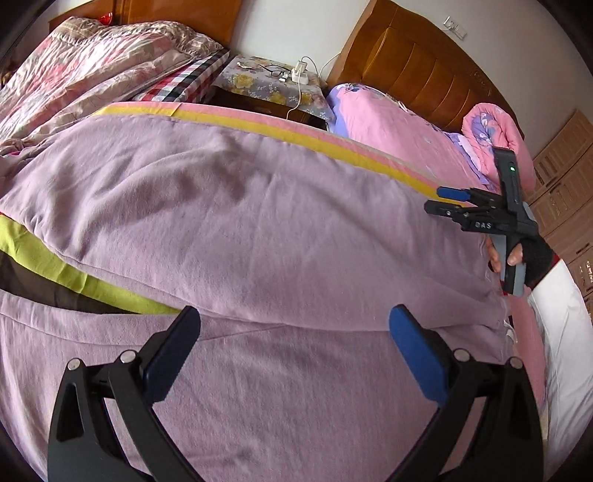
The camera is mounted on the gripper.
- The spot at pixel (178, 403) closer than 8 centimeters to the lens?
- no
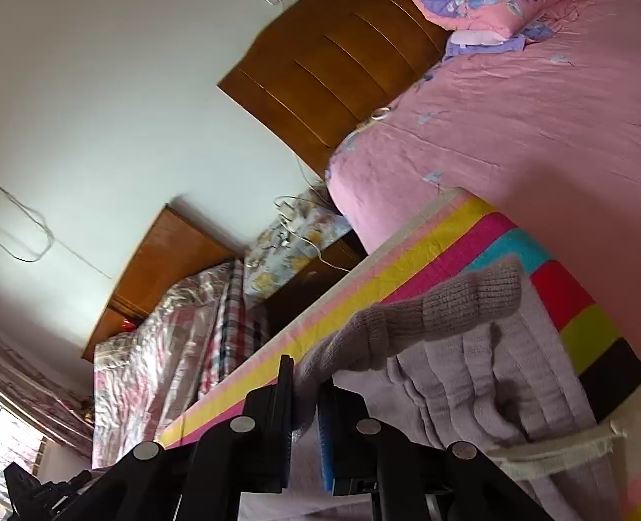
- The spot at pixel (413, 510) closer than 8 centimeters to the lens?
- yes
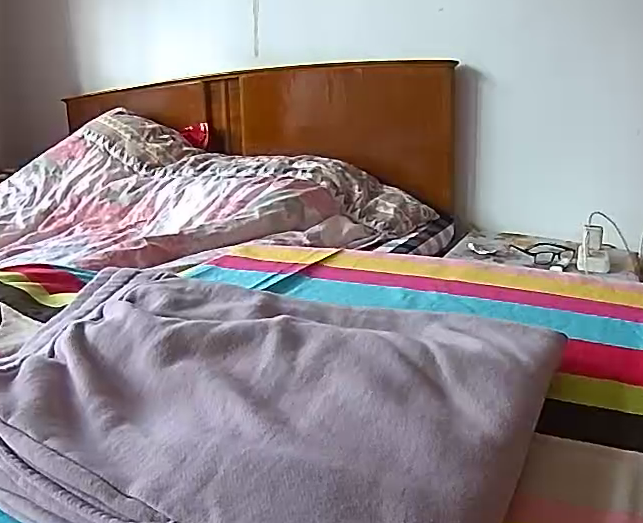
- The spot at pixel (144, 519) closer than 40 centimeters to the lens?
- yes
